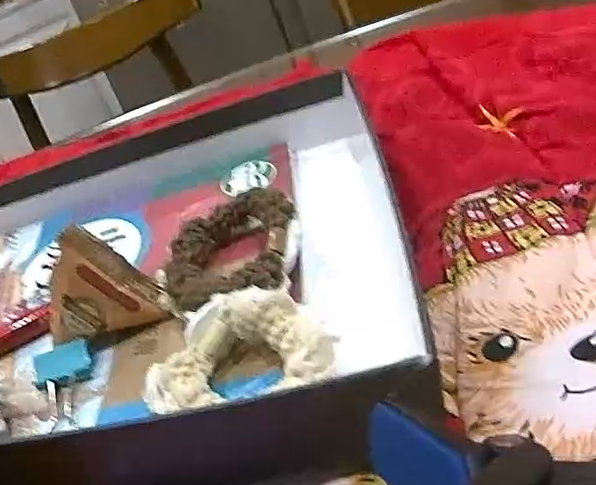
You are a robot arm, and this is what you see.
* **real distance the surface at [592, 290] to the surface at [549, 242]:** 31 mm
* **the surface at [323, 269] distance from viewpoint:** 276 mm
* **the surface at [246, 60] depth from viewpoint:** 1422 mm
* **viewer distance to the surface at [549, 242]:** 248 mm
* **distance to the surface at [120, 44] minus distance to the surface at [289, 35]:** -343 mm
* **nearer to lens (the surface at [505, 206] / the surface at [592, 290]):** the surface at [592, 290]
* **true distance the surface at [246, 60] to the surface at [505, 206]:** 1228 mm
